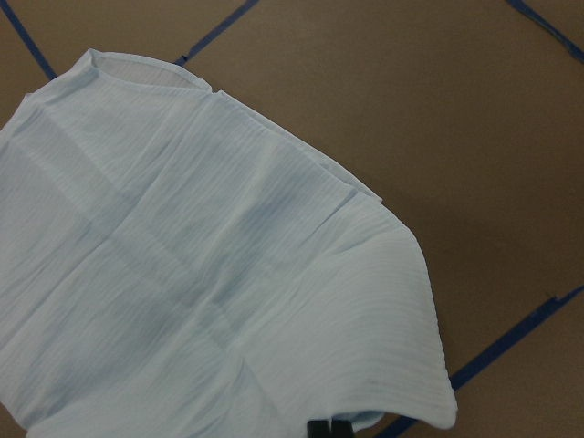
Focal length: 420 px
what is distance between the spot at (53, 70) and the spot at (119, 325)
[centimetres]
30.5 centimetres
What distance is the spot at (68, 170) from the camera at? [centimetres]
43.2 centimetres
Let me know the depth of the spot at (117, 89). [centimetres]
44.3 centimetres
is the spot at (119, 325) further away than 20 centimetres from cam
Yes
